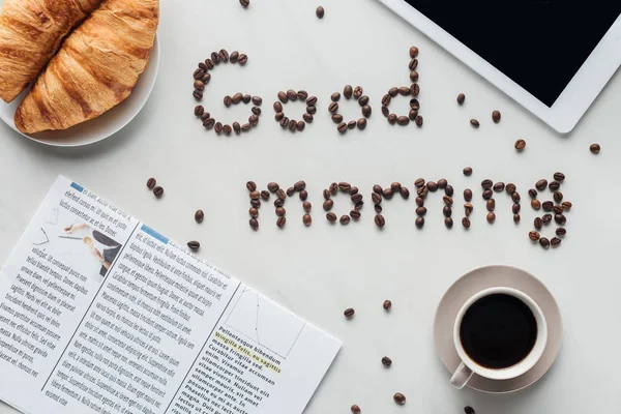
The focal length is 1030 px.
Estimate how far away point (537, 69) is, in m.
1.082
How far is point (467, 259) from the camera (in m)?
1.089
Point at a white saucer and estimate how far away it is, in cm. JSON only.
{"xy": [485, 283], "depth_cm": 104.8}
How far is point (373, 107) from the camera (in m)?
1.091
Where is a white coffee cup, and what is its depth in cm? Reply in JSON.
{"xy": [508, 371], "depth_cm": 101.9}
